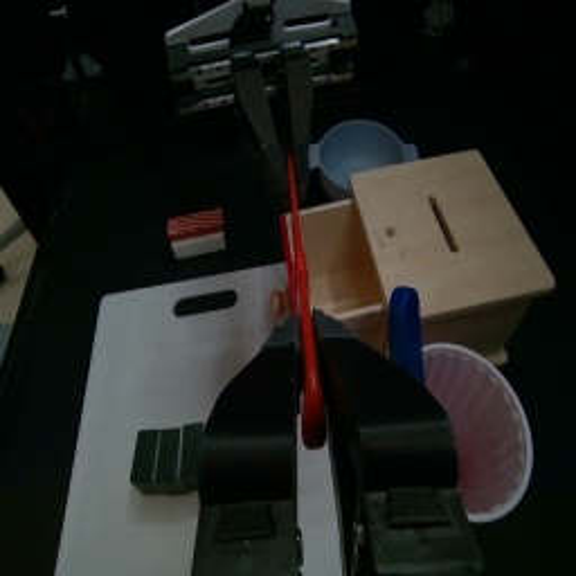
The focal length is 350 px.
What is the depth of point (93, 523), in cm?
33.1
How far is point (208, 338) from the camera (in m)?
0.423
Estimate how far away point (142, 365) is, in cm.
40.9
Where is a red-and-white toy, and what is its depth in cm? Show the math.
Location: (199, 230)
Opposite edges: (170, 239), (223, 228)
Apparent span = sqrt((223 - 170)^2 + (239 - 228)^2) = 54 px
Real span ≈ 7.2 cm
Depth = focal length * real span / apparent span = 350 * 7.2 / 54 = 46.7 cm
